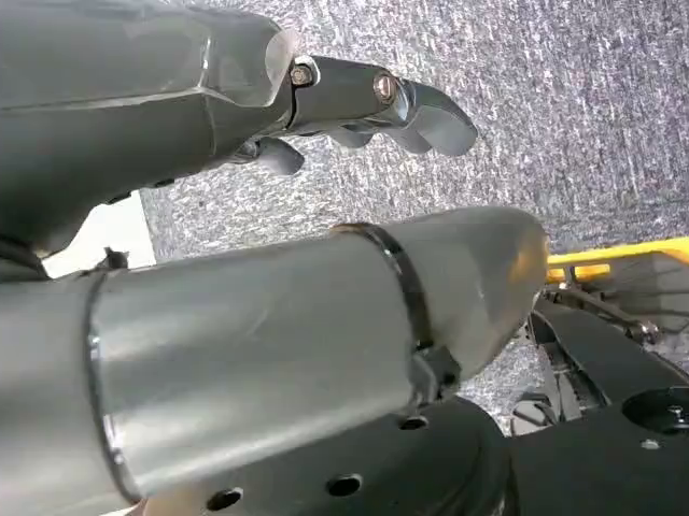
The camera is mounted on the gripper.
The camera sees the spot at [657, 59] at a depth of 441 mm.
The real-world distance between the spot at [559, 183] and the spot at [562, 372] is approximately 287 mm.
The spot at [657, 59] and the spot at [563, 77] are 87 mm apart.
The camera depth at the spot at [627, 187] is 475 mm.
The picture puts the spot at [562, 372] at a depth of 299 mm.
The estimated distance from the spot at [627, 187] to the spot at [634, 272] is 91 mm.
